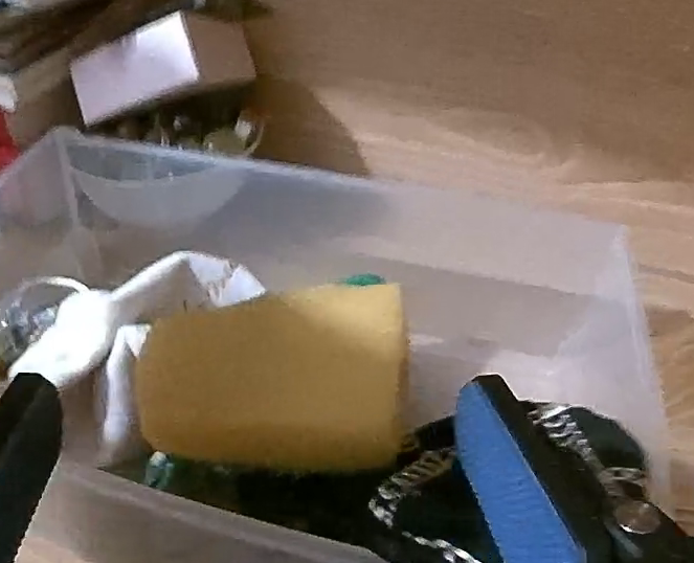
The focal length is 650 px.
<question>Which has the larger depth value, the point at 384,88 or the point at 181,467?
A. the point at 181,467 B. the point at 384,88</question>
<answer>B.</answer>
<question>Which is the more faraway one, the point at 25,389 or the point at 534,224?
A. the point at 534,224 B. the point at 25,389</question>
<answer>A.</answer>
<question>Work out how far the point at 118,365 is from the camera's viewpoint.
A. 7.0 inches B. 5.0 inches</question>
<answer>A.</answer>
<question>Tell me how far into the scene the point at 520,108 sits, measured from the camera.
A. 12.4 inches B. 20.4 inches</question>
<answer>A.</answer>
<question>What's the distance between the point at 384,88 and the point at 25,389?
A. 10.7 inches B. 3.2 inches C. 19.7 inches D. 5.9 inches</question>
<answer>A.</answer>
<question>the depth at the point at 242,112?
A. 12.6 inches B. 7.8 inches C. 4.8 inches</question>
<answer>A.</answer>
